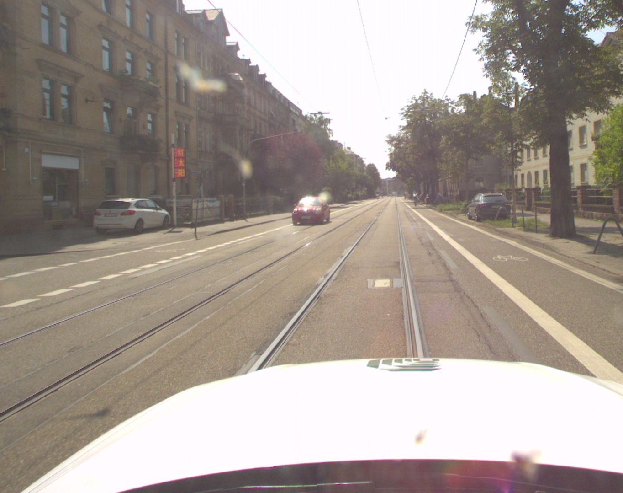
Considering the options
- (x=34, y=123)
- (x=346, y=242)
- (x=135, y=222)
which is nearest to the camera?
(x=346, y=242)

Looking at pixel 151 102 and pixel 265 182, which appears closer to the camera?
pixel 151 102

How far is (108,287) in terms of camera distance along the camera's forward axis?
8594mm

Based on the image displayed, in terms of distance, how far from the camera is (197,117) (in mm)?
39419

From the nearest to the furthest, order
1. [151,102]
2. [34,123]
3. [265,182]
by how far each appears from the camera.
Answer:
[34,123] < [151,102] < [265,182]

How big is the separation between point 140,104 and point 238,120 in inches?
515

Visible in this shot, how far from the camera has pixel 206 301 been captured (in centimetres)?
703

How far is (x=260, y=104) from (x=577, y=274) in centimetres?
5386

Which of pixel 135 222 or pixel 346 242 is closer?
pixel 346 242

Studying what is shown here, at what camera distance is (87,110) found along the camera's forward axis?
26343 mm

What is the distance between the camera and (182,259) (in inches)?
468

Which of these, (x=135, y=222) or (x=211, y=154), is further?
(x=211, y=154)

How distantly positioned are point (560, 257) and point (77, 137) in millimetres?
25005

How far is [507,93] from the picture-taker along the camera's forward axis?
17.7m

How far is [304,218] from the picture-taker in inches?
989

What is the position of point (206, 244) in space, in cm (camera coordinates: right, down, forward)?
(-335, -13, 1606)

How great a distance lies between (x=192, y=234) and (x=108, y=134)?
1155 cm

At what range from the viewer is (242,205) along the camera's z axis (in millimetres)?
33650

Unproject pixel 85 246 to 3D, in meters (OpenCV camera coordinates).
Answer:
(-7.75, -0.15, 17.75)

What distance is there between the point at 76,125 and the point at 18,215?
5.87 metres

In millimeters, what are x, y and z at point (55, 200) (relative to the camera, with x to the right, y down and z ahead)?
(-12599, -2499, 25393)

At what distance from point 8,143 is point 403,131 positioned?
4143 cm

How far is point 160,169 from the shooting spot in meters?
34.2
